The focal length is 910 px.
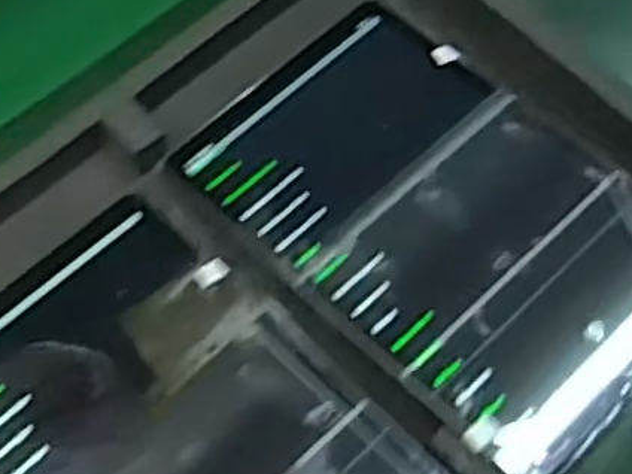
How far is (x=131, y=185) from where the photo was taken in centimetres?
48.9

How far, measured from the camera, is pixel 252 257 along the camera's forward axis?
0.47m

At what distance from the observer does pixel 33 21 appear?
1.829 feet

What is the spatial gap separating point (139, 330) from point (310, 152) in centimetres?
29.7

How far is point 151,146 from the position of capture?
0.48 m

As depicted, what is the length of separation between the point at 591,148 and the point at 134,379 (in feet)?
1.44

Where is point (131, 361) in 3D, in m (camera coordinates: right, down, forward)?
(-0.163, 0.110, 0.780)

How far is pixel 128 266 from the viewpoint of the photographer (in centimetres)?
77.0

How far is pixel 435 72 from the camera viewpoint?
1.756 feet

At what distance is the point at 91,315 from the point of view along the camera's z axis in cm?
76.9

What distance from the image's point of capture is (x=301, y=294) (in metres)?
0.46

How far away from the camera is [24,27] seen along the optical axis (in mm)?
557

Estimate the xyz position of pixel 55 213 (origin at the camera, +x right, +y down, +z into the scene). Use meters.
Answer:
(-0.139, -0.011, 0.480)

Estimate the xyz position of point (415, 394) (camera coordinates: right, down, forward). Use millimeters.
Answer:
(46, 76, 431)
